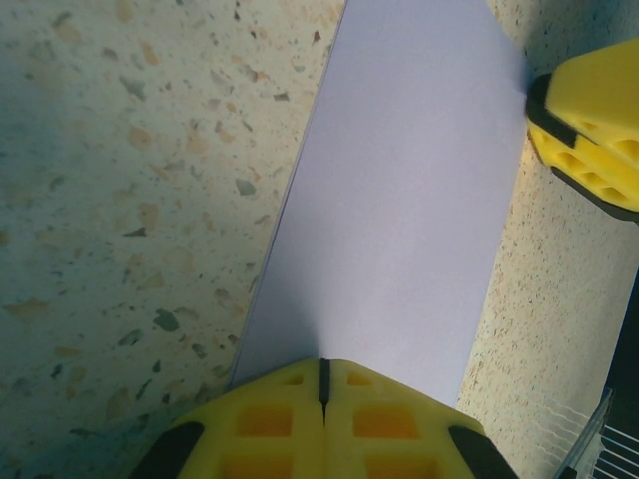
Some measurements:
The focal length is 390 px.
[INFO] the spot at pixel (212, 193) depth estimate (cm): 7
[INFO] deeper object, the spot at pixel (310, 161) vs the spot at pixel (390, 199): spot at pixel (390, 199)
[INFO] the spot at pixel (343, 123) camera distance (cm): 8
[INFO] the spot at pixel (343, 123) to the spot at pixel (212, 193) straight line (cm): 3
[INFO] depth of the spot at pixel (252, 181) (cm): 7
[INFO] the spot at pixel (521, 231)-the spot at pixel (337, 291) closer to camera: spot at pixel (337, 291)
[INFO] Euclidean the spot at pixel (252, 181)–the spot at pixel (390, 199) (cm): 4
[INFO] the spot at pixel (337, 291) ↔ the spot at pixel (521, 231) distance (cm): 11
